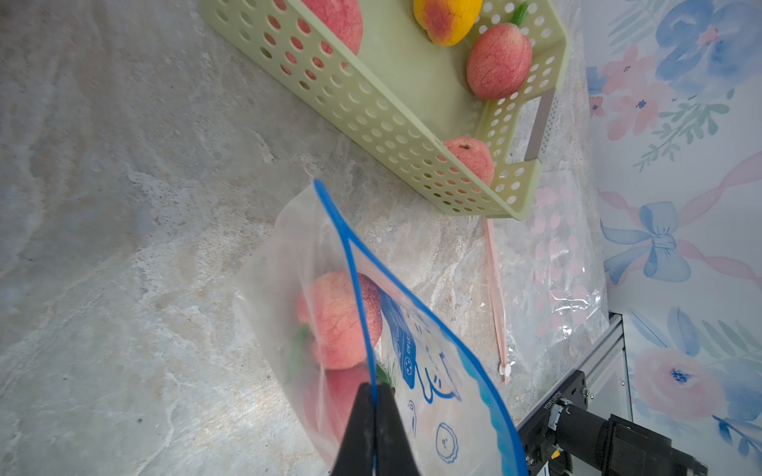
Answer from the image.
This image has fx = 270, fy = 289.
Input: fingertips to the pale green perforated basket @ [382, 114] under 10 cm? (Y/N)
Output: N
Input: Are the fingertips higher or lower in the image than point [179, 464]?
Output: higher
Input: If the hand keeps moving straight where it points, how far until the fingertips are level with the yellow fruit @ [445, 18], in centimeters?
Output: 25.2 cm
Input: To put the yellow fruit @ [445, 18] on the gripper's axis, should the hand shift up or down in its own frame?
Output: up
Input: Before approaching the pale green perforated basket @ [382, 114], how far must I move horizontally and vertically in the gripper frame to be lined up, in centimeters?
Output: 0.5 cm to the right, 7.8 cm up
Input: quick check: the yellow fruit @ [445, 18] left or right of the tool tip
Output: right
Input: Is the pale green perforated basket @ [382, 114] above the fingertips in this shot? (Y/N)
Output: Y
